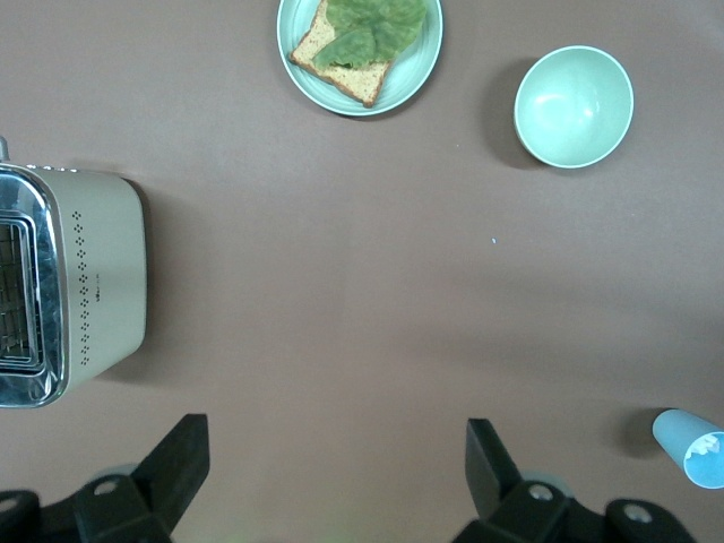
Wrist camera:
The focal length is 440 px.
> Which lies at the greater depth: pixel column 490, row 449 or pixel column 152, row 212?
pixel column 152, row 212
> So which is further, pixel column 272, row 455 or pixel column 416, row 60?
pixel column 272, row 455
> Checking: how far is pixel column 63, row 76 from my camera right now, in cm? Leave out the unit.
56.5
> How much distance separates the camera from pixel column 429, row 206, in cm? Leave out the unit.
57.9
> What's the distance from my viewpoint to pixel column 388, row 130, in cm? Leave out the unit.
56.5
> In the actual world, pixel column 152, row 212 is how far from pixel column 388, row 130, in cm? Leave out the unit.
33.5
